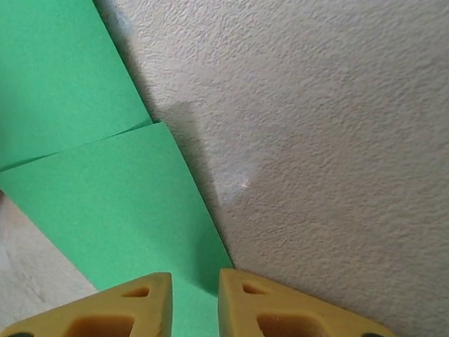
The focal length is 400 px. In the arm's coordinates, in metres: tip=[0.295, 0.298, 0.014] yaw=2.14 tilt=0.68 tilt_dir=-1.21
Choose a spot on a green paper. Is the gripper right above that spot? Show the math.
Green paper: at (118, 203)
Spot straight below the gripper: (203, 283)
Error right in the image ~ -0.029 m
Error up in the image ~ 0.012 m
Image right, in the arm's axes = (cos(yaw), sin(yaw)) = (cos(2.14), sin(2.14)) = (-0.539, 0.842)
Image up, in the arm's axes = (-sin(yaw), cos(yaw)) = (-0.842, -0.539)
Move = error right * image right + error up * image up = -0.029 * (-0.539, 0.842) + 0.012 * (-0.842, -0.539) = (0.006, -0.031) m
New position = tip + move = (0.295, 0.298) + (0.006, -0.031) = (0.301, 0.267) m
Length of the move = sqrt(0.006**2 + (-0.031)**2) = 0.032 m
Lined up (within 0.02 m)? 0.032 >= 0.02, so no
